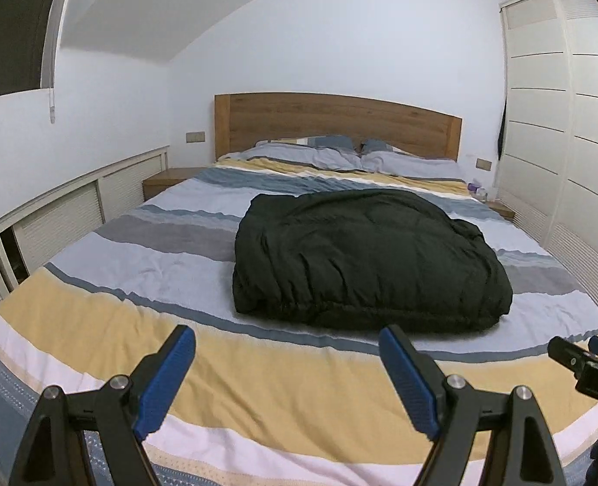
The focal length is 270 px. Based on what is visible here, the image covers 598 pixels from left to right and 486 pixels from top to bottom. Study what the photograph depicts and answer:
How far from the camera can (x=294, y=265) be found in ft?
1.321

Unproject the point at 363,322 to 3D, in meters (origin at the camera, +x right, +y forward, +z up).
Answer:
(0.100, 0.392, -0.122)

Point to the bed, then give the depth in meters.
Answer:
[248,378], 0.315 meters

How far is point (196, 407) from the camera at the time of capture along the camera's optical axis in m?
0.259

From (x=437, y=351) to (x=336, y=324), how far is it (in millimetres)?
176

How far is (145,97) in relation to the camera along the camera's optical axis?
1.459 m

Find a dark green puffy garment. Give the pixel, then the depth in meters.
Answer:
(367, 256), 0.406 meters

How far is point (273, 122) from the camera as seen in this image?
68.39 inches

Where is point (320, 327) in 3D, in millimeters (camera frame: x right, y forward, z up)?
(34, 404, -132)

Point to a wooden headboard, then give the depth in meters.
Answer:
[335, 124], 1.713 meters

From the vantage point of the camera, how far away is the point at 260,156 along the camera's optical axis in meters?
1.568

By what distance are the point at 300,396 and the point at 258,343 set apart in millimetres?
109

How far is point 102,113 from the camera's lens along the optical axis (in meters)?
1.107

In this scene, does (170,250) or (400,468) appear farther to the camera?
(170,250)

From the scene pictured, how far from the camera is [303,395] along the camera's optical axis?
0.979 ft

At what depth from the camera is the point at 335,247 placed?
0.427m

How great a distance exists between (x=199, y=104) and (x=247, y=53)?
1.734 ft

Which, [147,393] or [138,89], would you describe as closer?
[147,393]

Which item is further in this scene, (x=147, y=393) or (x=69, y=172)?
(x=69, y=172)

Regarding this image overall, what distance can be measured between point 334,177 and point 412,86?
102.2 centimetres
